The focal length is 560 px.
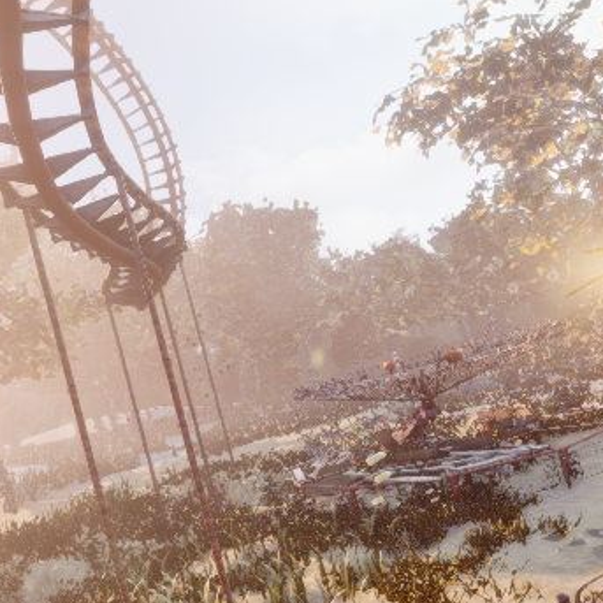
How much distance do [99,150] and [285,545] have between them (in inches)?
404

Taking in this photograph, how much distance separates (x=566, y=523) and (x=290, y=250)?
230 feet

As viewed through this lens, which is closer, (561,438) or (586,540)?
(586,540)

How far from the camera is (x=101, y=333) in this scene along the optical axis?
239ft

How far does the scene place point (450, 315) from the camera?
83.9 m

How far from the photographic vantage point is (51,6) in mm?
26051

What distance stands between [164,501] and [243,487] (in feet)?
12.9

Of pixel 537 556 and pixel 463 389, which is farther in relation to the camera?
pixel 463 389

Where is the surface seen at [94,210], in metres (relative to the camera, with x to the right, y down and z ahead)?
(-4.33, -1.84, 11.49)

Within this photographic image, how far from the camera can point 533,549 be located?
476 inches

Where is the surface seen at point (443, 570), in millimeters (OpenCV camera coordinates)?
(2767, 5361, 11024)

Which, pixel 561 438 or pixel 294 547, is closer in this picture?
pixel 294 547

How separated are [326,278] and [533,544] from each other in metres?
64.6

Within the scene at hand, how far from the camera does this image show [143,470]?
37.8 meters

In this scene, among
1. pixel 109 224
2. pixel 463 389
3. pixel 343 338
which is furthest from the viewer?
pixel 343 338

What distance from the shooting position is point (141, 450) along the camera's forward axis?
178ft

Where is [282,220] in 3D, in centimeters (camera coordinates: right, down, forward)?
(-326, -1030, 7889)

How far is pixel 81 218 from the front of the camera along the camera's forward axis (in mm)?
11081

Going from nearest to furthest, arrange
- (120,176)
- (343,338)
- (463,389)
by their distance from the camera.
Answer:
(120,176)
(463,389)
(343,338)

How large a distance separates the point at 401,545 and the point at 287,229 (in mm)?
66085

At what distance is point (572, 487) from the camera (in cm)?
1588

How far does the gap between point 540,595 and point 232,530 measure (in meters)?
8.73

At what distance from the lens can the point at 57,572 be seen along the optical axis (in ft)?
52.6
